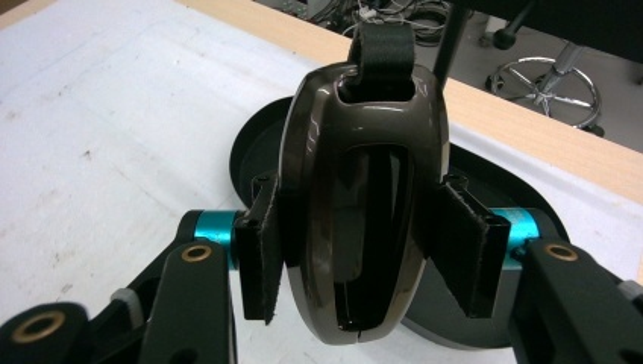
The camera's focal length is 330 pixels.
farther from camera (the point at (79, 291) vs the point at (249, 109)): the point at (249, 109)
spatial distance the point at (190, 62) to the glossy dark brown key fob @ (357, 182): 16.0 inches
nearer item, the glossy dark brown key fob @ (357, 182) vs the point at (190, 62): the glossy dark brown key fob @ (357, 182)
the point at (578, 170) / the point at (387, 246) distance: 13.6 inches
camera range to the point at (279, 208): 3.4 inches
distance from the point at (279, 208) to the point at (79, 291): 11.1 inches
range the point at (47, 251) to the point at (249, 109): 9.2 inches
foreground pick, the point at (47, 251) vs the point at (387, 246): the point at (387, 246)
